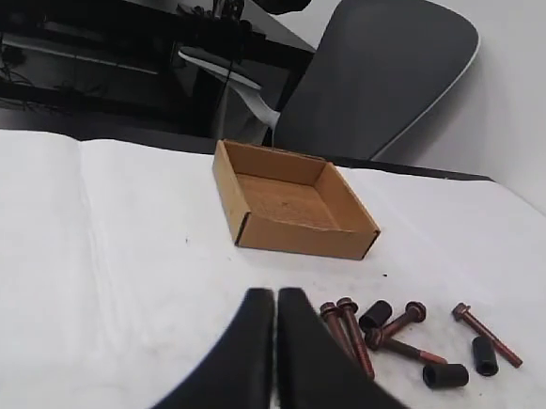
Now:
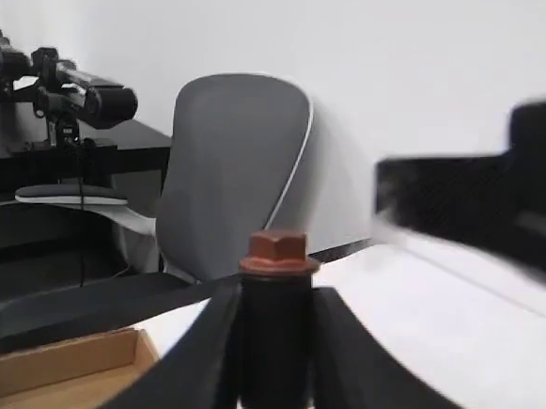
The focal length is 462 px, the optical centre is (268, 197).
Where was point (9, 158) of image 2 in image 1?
[180, 16]
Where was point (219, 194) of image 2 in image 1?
[355, 102]
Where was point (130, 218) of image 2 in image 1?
[258, 105]
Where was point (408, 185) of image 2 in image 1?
moved
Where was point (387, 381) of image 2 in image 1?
on the gripper
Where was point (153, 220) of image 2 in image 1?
[277, 114]
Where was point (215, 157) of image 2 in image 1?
[362, 69]
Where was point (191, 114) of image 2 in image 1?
[348, 24]
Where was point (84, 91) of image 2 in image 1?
out of view
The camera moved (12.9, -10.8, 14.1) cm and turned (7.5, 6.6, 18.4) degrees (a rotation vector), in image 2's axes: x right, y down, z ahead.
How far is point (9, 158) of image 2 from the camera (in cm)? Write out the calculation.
In image 1: (180, 16)
Lens distortion: small
Corrected for the turn = (180, 16) rotated by (-7.5, -6.6, -18.4) degrees = (85, 122)
Shift in x = 85 - 9 = 76 px
Pixels from centre = 85 - 268 = -183 px
Depth = (focal length * move right - pixels from centre * move ahead) / shift = (462 * 12.9 - (-183) * 14.1) / 76 = (5959.8 - (-2580.3)) / 76 = 8540.1 / 76 = 112.4 cm
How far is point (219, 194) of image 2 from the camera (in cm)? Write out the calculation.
In image 1: (355, 102)
Lens distortion: small
Corrected for the turn = (355, 102) rotated by (-7.5, -6.6, -18.4) degrees = (277, 150)
Shift in x = 277 - 219 = 58 px
Pixels from centre = 277 - 268 = 9 px
Depth = (focal length * move right - pixels from centre * move ahead) / shift = (462 * 12.9 - 9 * 14.1) / 58 = (5959.8 - 126.9) / 58 = 5832.9 / 58 = 100.6 cm
